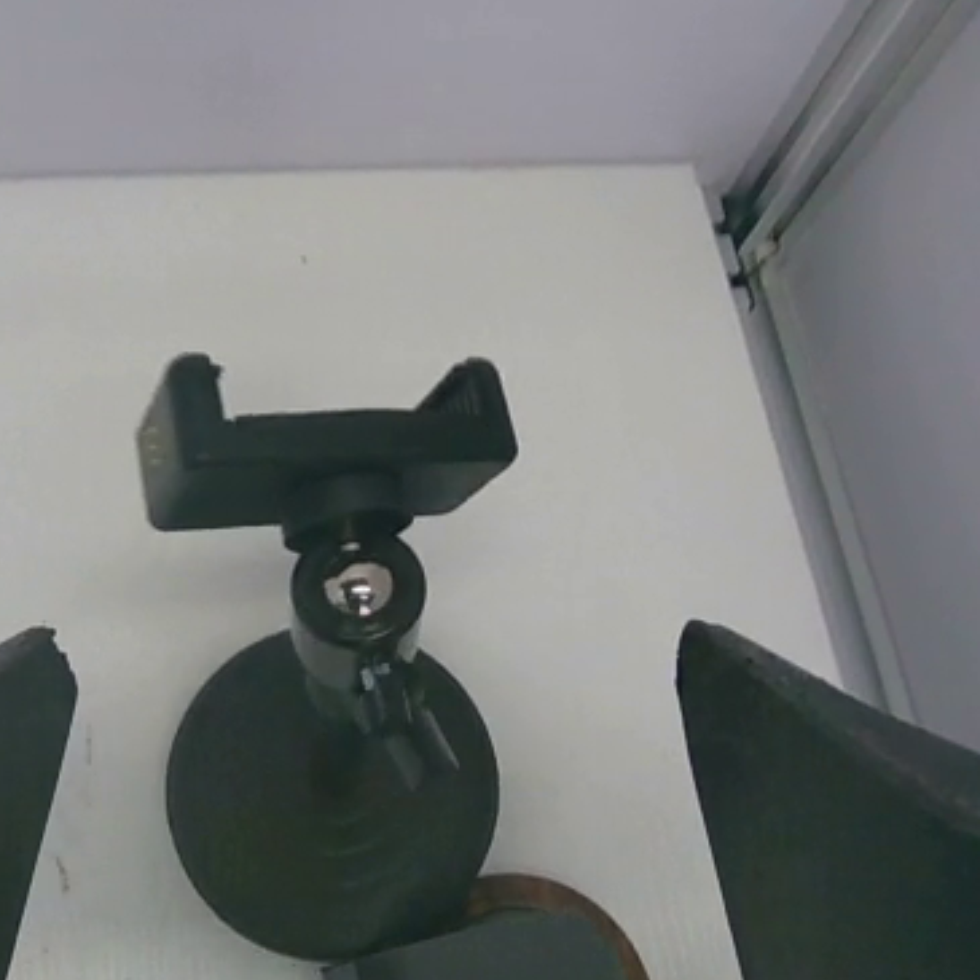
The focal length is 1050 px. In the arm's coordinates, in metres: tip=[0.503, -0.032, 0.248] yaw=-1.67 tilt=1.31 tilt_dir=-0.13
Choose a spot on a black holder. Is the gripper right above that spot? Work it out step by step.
Black holder: pixel (331, 769)
Where the gripper would land: (316, 845)
Gap right in the image ≈ 0.004 m
Gap up in the image ≈ 0.023 m
Image right, in the arm's axes = (cos(yaw), sin(yaw)) = (cos(-1.67), sin(-1.67)) = (-0.099, -0.995)
Image up, in the arm's axes = (-sin(yaw), cos(yaw)) = (0.995, -0.099)
Move = gap right · image right + gap up · image up = 0.004 · (-0.099, -0.995) + 0.023 · (0.995, -0.099) = (0.022, -0.006) m
Goal = tip + move = (0.503, -0.032) + (0.022, -0.006) = (0.525, -0.038) m
Distance to move = √(0.022² + (-0.006)²) = 0.023 m
Lined up (within 0.02 m)? 0.023 ≥ 0.02, so no
